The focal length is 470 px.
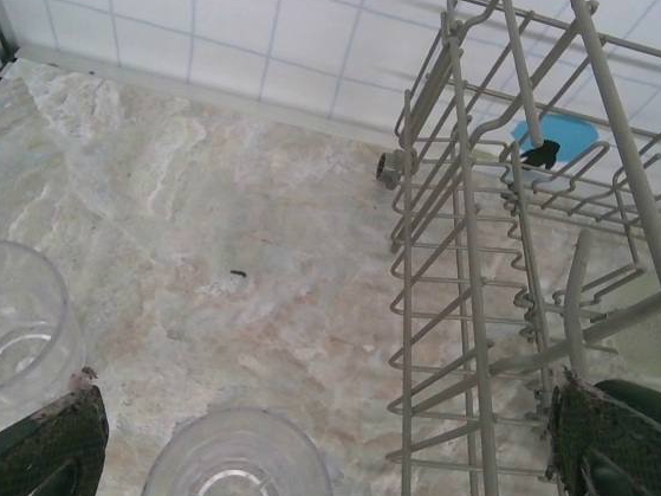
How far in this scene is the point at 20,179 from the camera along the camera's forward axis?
35.6cm

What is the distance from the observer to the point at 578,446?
0.282 ft

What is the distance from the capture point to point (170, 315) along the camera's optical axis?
1.073ft

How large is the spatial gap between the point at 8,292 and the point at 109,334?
68 mm

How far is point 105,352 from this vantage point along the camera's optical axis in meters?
0.304

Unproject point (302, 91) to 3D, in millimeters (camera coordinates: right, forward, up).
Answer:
(-29, 470, 158)

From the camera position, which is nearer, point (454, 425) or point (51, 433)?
point (51, 433)

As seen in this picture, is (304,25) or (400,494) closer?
(400,494)

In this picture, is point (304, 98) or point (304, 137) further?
point (304, 98)

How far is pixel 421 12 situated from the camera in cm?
39.1

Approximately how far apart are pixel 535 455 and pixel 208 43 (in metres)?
0.442

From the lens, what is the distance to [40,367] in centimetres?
21.8

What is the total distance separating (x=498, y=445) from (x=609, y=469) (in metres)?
0.280

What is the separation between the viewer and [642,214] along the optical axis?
0.413 ft

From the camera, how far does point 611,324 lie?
0.443ft

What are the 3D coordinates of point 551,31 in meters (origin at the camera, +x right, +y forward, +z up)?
(0.188, 0.393, 0.184)

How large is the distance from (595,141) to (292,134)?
31.4 centimetres

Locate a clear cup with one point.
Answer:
(235, 485)
